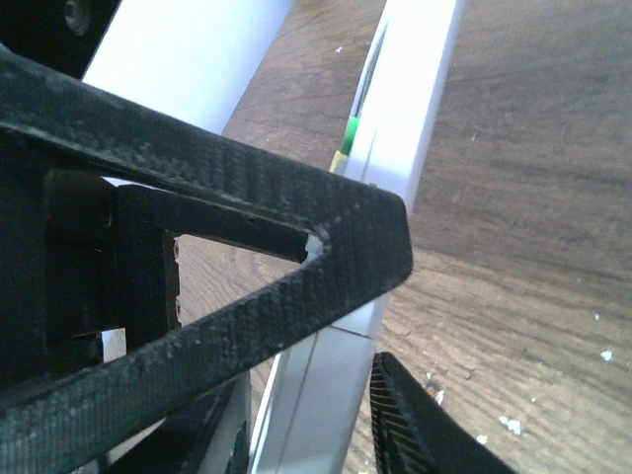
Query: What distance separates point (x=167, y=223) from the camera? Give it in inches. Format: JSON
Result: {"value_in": 4.7}
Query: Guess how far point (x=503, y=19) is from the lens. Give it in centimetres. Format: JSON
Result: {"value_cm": 29.1}
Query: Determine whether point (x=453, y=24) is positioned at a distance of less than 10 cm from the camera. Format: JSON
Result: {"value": true}
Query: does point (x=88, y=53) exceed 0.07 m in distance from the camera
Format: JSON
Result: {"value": true}
